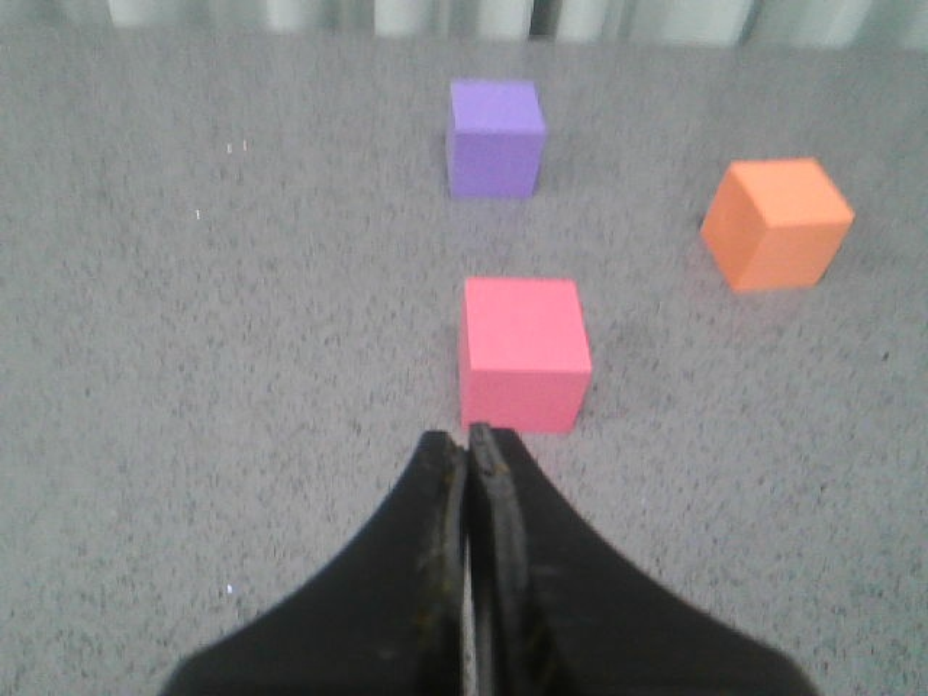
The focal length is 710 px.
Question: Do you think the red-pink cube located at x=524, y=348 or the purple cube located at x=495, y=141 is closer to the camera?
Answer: the red-pink cube

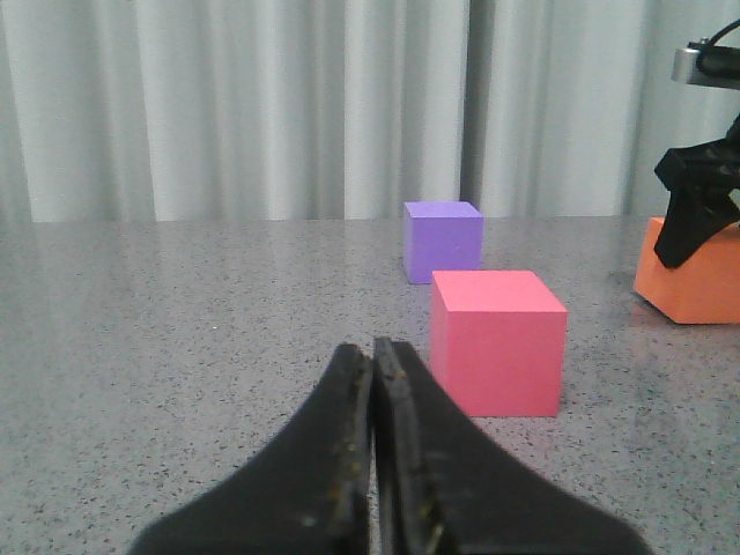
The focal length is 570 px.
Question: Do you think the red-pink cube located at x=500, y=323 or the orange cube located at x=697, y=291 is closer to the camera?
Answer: the red-pink cube

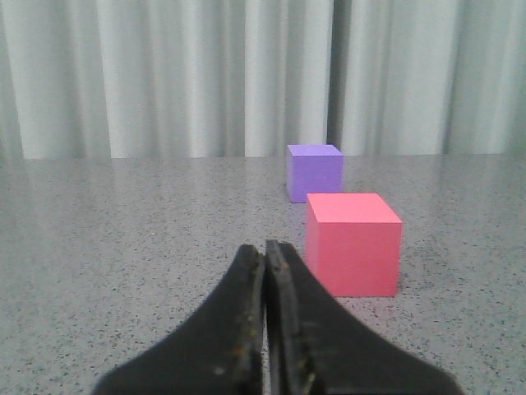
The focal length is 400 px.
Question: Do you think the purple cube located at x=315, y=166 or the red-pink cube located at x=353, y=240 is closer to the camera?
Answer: the red-pink cube

